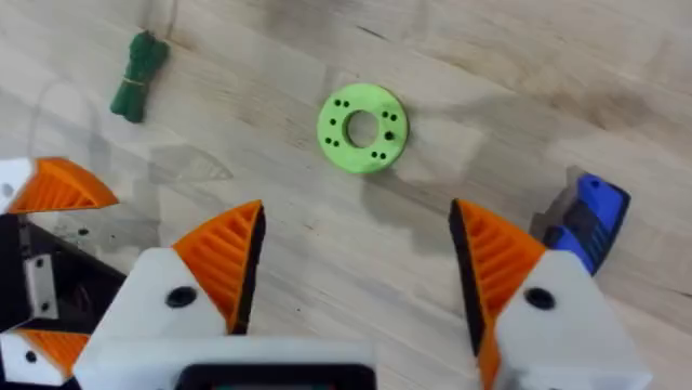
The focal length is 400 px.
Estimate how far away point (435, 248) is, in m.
0.408
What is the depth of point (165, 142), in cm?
45.6
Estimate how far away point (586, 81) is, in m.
0.354
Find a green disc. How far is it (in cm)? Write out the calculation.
Pixel: (366, 98)
Opposite edges: (318, 128), (407, 128)
Size in pixels = 407 - 318 = 89 px
Physical size ≈ 8.8 cm
Distance from the camera = focal length × physical size / size in pixels = 400 × 8.8 / 89 = 39.6 cm
